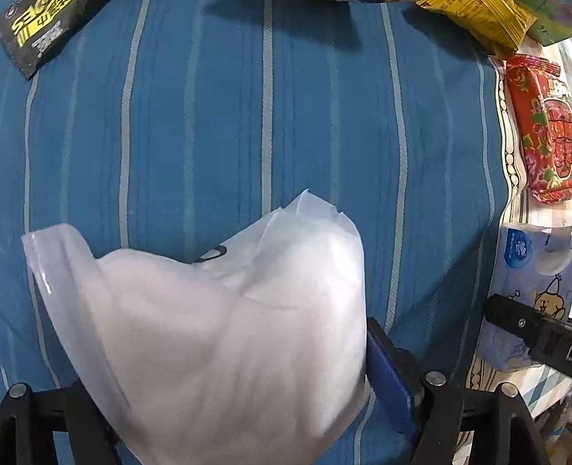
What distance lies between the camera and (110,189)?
0.381 feet

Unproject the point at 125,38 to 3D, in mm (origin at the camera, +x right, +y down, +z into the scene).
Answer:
(-82, -105, 107)

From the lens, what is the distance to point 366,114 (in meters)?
0.128

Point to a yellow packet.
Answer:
(481, 6)

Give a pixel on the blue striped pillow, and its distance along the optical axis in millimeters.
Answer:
(191, 123), 118 millimeters

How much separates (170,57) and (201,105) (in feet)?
0.111

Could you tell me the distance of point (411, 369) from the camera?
0.077 metres

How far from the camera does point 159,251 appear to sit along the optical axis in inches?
4.83

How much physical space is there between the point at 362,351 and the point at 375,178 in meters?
0.080

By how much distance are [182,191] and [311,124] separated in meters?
0.067

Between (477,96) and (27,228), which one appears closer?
(27,228)

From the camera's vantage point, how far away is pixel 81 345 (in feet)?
0.205

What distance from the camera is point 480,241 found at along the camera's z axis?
0.145 meters

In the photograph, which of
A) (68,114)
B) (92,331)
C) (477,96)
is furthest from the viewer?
(477,96)

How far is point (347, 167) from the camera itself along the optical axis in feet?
0.425

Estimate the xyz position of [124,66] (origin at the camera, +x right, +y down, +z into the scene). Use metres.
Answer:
(-0.080, -0.086, 0.109)

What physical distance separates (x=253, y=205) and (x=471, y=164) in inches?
5.05

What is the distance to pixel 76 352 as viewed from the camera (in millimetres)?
61

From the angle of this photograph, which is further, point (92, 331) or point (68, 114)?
point (68, 114)
